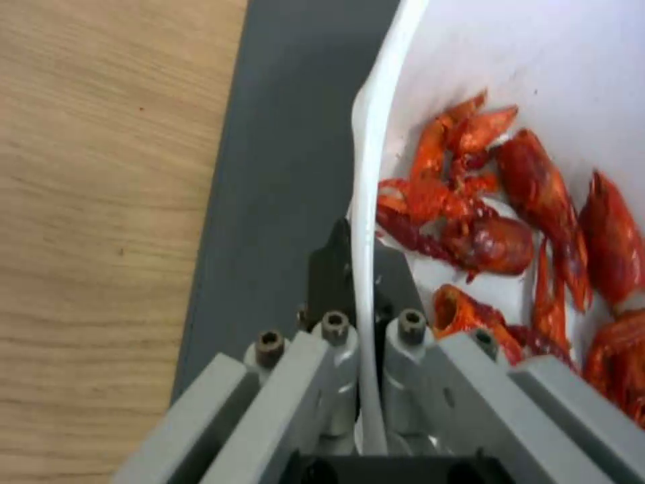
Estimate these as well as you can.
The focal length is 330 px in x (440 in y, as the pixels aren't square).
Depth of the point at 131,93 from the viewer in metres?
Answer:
Its depth is about 0.192 metres.
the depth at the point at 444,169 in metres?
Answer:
0.206 metres from the camera.
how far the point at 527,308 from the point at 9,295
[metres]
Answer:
Roughly 0.281 metres.
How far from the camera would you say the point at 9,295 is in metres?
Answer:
Somewhere near 0.154 metres.
